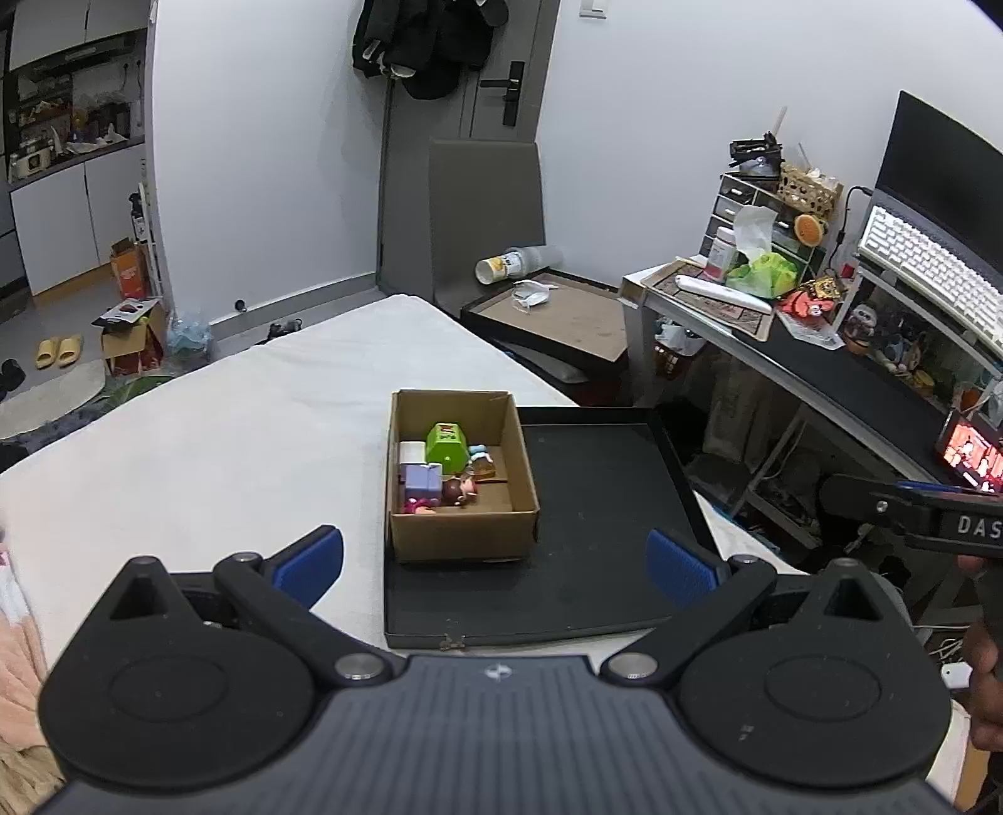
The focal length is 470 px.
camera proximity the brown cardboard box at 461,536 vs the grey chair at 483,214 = brown cardboard box
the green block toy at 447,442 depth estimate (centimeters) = 55.7
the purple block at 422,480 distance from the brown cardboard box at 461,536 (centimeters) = 9.7
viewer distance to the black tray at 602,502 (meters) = 0.594
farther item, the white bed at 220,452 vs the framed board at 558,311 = framed board
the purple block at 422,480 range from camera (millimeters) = 527
